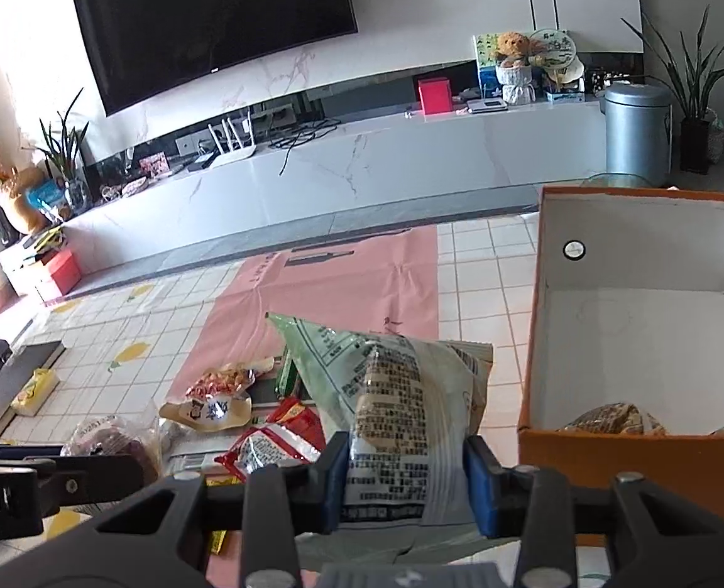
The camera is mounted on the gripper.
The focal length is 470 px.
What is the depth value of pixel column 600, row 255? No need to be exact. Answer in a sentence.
It's 43 cm away.
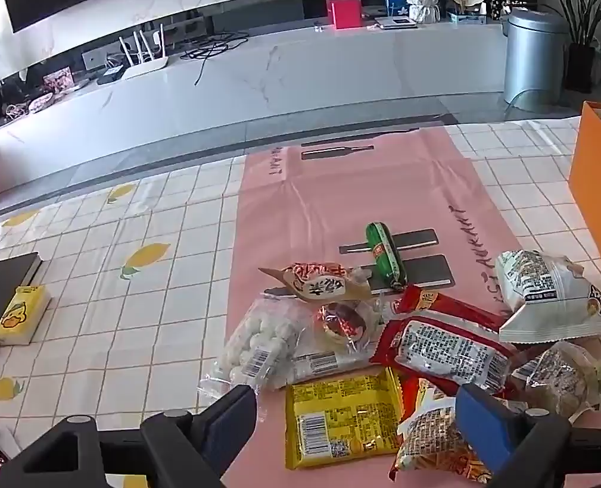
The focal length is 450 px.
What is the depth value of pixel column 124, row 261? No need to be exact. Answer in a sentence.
It's 49 cm away.
